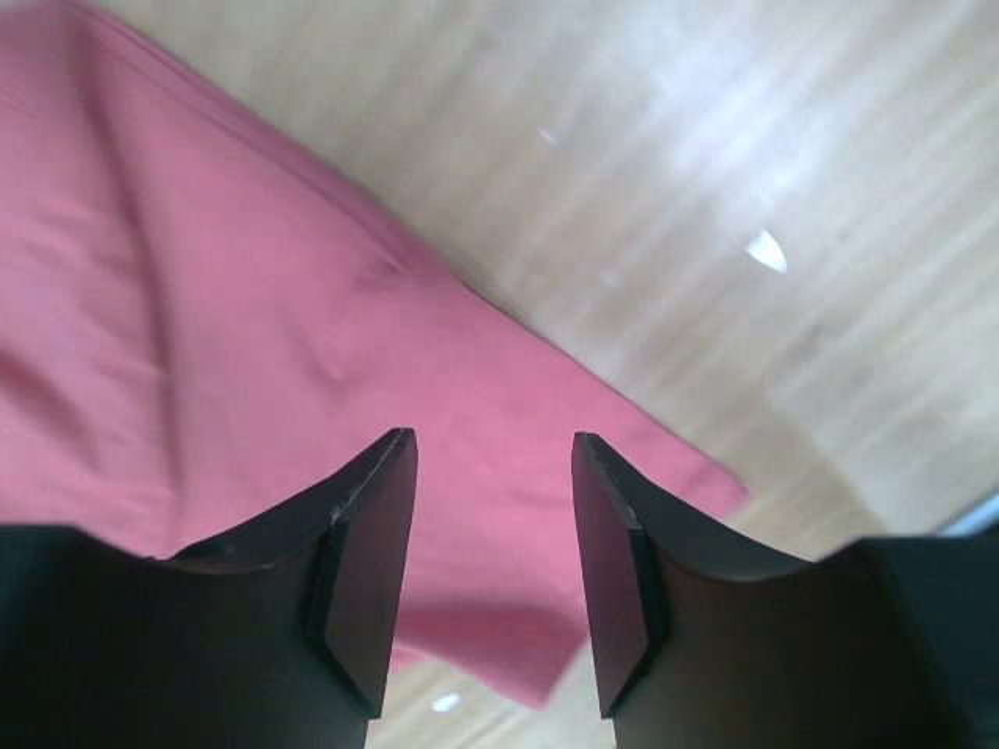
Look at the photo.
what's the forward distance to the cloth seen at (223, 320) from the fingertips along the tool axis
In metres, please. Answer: 0.085
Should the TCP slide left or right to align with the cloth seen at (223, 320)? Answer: left
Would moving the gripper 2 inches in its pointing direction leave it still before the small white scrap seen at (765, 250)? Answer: yes
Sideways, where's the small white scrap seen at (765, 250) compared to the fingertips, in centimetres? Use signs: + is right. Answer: 9.7
